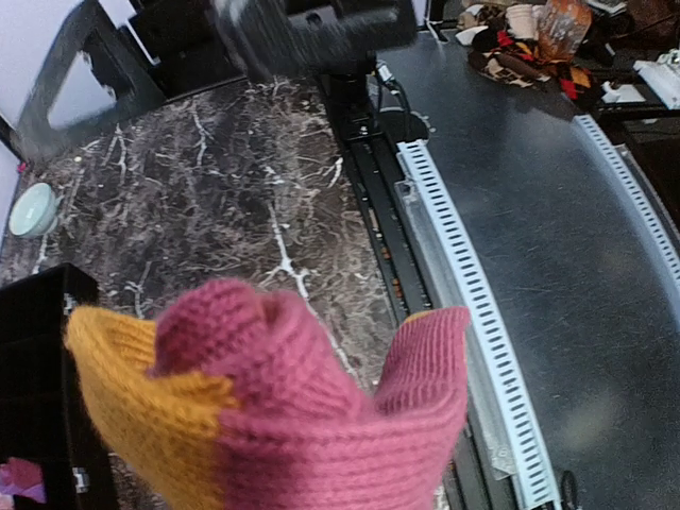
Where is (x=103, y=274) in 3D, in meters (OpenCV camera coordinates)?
(-0.349, 0.028, 0.485)

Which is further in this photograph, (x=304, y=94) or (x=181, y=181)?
(x=304, y=94)

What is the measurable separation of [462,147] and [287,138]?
27.7 centimetres

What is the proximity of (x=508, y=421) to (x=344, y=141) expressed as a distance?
0.449 meters

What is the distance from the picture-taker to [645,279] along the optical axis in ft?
1.323

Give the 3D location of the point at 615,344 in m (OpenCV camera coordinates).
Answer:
(0.378, 0.117, 0.373)

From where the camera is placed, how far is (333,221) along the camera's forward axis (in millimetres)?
488

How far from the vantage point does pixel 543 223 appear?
456mm

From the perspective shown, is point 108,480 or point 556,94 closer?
point 108,480

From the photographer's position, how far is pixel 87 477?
1.008ft

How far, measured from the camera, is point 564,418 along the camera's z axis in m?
0.345

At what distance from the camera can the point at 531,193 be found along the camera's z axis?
47.9 centimetres

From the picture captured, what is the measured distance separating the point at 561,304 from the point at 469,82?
43.0 cm

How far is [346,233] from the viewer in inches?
18.83

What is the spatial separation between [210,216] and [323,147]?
0.658 feet

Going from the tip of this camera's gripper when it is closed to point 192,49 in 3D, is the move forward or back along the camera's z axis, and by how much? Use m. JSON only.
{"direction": "forward", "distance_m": 0.044}

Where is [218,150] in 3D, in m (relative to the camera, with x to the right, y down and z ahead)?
(-0.186, -0.175, 0.567)

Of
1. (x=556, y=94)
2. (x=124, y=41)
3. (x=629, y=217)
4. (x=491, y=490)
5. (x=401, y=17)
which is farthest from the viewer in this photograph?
(x=556, y=94)

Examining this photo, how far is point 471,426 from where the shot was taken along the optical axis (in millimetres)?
360

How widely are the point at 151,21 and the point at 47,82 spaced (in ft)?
0.191

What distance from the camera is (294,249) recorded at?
0.475 meters

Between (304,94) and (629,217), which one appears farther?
(304,94)

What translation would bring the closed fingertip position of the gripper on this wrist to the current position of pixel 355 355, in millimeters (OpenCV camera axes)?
(25, 60, 317)

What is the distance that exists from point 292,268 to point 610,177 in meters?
0.542

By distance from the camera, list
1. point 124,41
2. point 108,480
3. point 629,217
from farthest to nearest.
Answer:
point 629,217, point 108,480, point 124,41

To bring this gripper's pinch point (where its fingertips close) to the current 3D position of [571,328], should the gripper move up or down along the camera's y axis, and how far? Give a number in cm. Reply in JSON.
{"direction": "down", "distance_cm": 3.8}

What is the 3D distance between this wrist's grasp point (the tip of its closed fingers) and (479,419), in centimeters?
34.1
